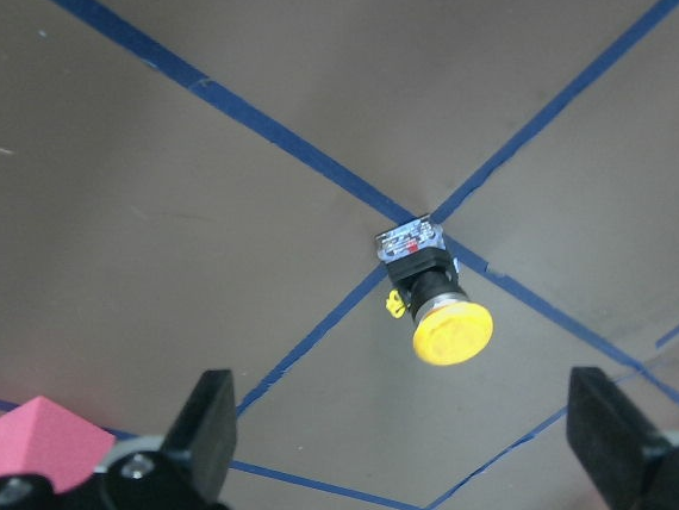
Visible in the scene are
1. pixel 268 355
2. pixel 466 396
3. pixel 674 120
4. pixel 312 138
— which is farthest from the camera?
pixel 466 396

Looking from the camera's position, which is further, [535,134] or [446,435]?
[446,435]

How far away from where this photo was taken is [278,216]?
285 mm

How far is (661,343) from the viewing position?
0.423m

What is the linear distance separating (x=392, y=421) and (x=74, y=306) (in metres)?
0.238

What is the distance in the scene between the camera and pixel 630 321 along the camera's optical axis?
1.302 feet

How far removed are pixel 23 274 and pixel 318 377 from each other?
18.4 cm

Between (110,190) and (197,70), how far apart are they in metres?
0.072

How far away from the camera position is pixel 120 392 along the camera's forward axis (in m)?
0.348

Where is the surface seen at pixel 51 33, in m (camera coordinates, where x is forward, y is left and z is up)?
(0.213, 0.109, 0.084)

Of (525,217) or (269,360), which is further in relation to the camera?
(269,360)

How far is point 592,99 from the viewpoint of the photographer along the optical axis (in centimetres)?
27.1

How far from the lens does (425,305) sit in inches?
10.07

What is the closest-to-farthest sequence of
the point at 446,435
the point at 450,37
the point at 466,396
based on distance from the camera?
the point at 450,37 → the point at 466,396 → the point at 446,435

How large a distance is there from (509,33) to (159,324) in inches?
9.30

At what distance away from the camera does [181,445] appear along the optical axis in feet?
0.365

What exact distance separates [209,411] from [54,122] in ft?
0.556

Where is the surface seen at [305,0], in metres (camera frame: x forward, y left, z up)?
(0.220, 0.014, 0.101)

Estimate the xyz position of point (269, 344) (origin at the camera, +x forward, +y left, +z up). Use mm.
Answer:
(345, 43, -55)

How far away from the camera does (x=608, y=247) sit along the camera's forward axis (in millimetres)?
343

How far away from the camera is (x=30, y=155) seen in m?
0.243

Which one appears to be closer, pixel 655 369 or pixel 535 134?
pixel 535 134

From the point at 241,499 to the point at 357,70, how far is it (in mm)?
358
